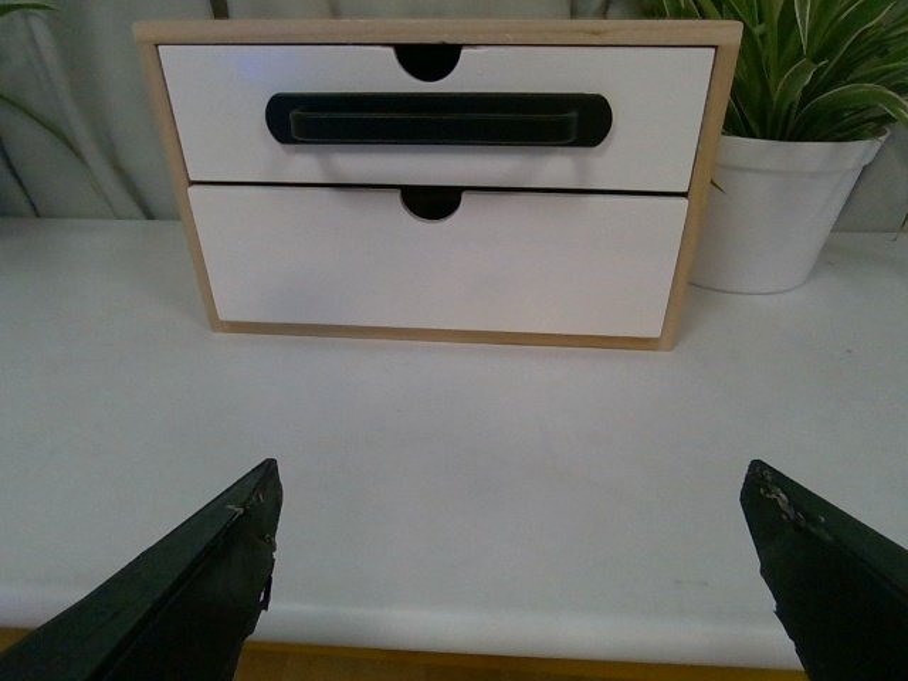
Is the potted plant located at (781, 200) further left than the gripper is?
[a] No
[b] Yes

[a]

What forward advance puts the fingertips level with the potted plant located at (781, 200)?
[a] 27 inches
[b] 14 inches

[b]

Along the direction of approach, how far does the drawer located at (439, 121) lie ahead of the tips?
[a] 17 inches
[b] 10 inches
[c] 29 inches
[d] 6 inches

[b]

Check whether the end effector's approach axis comes within 0.5 inches of the drawer located at (439, 121).
[a] No
[b] Yes

[a]

